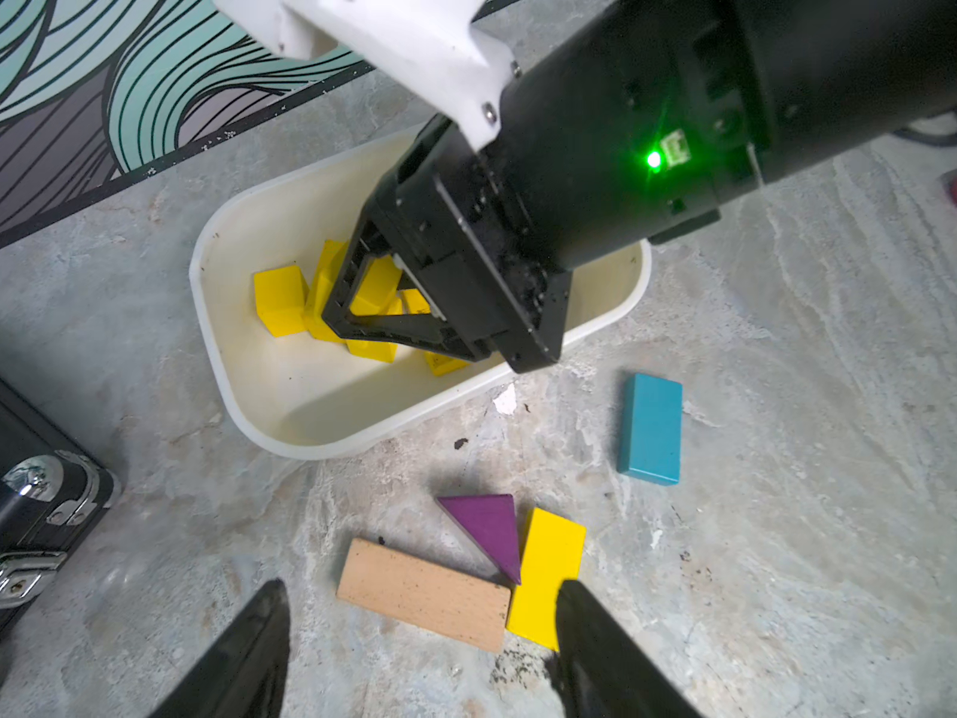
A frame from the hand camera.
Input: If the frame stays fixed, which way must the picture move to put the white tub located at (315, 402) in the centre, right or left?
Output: Right.
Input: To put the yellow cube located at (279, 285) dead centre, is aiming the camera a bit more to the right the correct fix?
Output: No.
